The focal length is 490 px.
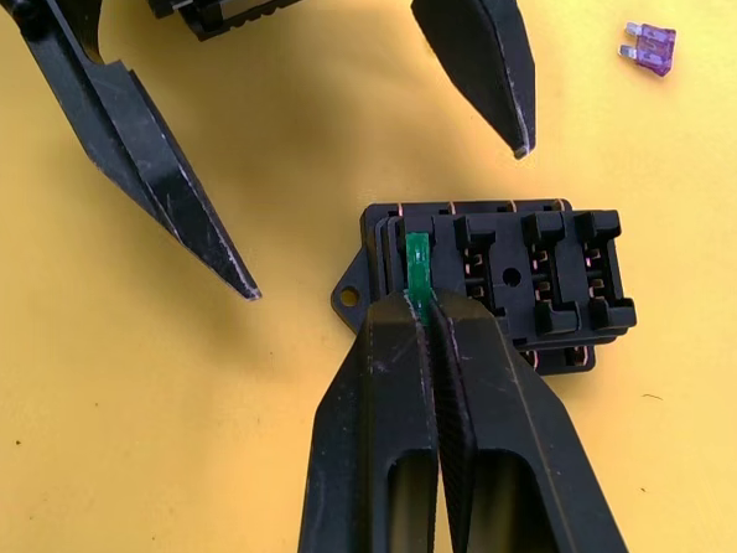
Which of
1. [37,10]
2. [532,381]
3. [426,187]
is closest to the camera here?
[532,381]

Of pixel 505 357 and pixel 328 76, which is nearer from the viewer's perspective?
pixel 505 357

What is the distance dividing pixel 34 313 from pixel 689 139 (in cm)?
20.1

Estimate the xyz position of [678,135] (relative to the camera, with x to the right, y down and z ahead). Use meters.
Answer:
(0.105, -0.048, 0.159)

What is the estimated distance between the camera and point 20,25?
0.097 meters

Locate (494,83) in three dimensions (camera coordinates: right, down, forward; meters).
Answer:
(0.032, -0.049, 0.120)

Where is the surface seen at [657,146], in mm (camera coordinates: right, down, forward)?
(96, -43, 157)

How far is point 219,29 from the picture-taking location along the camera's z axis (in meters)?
0.128

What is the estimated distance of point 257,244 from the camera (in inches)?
5.04

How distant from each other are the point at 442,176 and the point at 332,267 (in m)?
0.043

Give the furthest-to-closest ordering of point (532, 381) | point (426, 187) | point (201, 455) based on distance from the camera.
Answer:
1. point (426, 187)
2. point (201, 455)
3. point (532, 381)

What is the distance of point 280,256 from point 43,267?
56 mm

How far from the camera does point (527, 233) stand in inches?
4.85

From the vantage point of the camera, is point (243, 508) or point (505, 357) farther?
point (243, 508)

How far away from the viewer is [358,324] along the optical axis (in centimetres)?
12.9

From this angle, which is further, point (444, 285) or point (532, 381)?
point (444, 285)

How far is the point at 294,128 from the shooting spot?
0.449 feet

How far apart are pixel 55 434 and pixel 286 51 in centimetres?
11.6

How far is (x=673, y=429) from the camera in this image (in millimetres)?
138

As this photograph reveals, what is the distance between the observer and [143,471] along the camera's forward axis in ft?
0.374

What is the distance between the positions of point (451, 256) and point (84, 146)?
8.5cm

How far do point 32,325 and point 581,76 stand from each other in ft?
0.571

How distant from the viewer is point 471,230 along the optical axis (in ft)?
0.391
